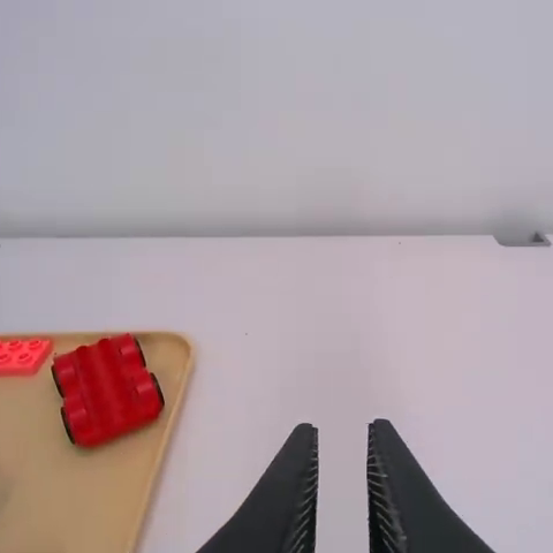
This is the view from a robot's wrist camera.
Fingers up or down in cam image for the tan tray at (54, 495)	down
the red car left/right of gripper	left
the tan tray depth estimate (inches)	10.8
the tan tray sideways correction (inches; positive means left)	+7.0
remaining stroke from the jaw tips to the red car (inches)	7.0
